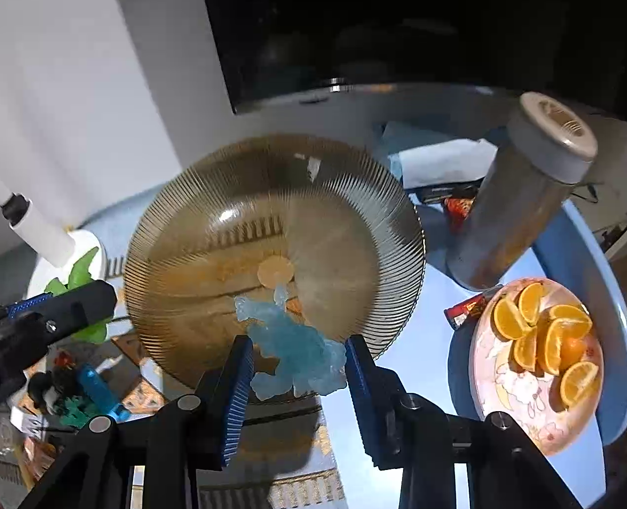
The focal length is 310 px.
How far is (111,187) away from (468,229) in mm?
430

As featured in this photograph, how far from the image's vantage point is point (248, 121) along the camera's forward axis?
32.7cm

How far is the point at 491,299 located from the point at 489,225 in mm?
76

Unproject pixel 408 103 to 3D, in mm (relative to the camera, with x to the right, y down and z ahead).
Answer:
(122, -191, 339)

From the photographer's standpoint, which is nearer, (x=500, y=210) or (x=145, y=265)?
(x=500, y=210)

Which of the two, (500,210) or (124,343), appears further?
(124,343)

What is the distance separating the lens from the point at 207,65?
0.25 m

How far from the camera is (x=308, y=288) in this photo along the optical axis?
11.88 inches

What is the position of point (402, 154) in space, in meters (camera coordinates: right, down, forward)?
(0.100, -0.111, 0.319)

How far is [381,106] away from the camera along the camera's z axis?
34.3 cm

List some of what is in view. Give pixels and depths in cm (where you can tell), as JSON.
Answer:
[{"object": "pale blue translucent figurine", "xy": [292, 345], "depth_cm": 12.1}, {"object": "blue tray", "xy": [613, 311]}]

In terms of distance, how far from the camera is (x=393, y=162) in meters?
0.32

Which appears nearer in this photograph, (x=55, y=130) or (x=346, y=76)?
(x=346, y=76)

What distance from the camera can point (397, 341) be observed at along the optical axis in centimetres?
27.1

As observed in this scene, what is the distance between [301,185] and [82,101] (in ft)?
0.91

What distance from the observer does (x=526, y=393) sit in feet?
0.73

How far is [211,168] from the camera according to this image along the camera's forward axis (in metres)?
0.32

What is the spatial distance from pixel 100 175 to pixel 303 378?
0.37 metres
